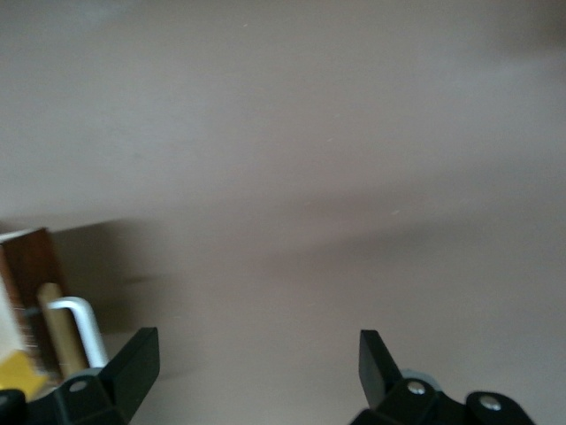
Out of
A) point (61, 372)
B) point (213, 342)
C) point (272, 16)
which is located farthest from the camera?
point (213, 342)

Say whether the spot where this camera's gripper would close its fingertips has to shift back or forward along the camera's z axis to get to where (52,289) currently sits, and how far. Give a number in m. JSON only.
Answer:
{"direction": "forward", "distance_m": 0.213}

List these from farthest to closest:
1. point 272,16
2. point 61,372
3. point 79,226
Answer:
point 79,226 > point 272,16 > point 61,372

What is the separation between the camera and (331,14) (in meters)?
0.45

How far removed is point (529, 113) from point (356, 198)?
272 mm

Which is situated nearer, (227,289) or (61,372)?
(61,372)

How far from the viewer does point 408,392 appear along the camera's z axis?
0.10 m

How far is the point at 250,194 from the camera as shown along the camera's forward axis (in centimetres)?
49.7

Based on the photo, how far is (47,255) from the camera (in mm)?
386

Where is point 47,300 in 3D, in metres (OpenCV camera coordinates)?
(-0.256, 0.093, 0.365)

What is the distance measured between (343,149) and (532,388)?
512mm

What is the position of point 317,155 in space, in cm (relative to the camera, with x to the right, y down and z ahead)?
(4.7, -8.3, 48.8)

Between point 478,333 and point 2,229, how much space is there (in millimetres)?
748

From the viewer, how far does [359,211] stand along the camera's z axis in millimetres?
505

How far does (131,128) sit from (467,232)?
513 mm

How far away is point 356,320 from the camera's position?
21.15 inches

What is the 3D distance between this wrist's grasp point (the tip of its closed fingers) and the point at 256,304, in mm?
375

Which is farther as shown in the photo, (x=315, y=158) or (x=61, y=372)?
(x=315, y=158)

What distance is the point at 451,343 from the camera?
1.798 feet

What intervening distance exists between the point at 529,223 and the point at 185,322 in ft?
1.80

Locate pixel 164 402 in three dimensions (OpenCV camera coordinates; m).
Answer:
(-0.198, 0.310, 0.558)

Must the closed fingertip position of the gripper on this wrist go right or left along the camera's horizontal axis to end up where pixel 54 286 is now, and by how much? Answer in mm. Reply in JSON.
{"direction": "left", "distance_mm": 250}

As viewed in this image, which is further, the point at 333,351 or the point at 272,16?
the point at 333,351

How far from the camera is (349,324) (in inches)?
21.18

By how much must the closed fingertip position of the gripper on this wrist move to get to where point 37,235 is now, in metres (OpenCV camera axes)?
(-0.264, -0.035, 0.212)

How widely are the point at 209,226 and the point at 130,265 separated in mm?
135

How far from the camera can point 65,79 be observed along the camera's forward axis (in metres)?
0.46
